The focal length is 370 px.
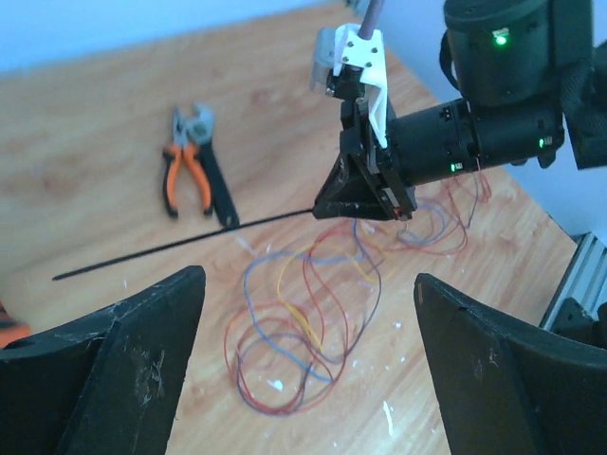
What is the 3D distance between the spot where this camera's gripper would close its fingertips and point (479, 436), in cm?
8.0

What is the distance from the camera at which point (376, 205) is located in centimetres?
33.4

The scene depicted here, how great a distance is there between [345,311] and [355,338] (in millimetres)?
35

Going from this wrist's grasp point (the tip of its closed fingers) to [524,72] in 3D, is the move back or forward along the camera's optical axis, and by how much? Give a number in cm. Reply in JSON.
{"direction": "forward", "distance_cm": 6.2}

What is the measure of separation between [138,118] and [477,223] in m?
0.55

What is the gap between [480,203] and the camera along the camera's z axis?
663 mm

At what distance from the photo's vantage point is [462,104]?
26.3 centimetres

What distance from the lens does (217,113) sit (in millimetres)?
528

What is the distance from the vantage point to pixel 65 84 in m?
0.46

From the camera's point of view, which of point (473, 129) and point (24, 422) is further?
point (473, 129)

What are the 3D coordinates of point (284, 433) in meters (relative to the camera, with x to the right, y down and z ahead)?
(-0.026, 0.207, 0.376)

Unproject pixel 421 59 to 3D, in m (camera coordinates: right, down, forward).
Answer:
(0.249, -0.382, 0.817)

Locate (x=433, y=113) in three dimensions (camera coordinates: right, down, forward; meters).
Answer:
(0.092, -0.087, 0.271)

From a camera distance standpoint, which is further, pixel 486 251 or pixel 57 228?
pixel 486 251

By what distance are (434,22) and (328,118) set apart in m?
0.37

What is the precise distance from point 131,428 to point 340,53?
210 millimetres

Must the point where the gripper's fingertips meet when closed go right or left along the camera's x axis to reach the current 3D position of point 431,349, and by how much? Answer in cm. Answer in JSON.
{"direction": "right", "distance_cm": 4.2}

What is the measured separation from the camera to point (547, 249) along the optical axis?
26.70 inches

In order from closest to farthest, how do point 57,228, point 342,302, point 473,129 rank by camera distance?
point 473,129 < point 57,228 < point 342,302

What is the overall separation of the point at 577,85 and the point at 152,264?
0.40 m

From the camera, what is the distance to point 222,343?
39.2 cm

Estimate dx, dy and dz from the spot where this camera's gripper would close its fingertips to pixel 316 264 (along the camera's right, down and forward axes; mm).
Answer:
(10, 25, 329)

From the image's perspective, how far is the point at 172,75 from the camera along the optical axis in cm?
52.8

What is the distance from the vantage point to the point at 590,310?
0.65 meters

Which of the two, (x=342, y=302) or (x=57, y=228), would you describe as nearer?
(x=57, y=228)

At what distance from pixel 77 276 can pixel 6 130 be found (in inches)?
7.53

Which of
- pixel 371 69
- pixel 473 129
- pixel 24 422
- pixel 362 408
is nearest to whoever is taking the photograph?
pixel 24 422
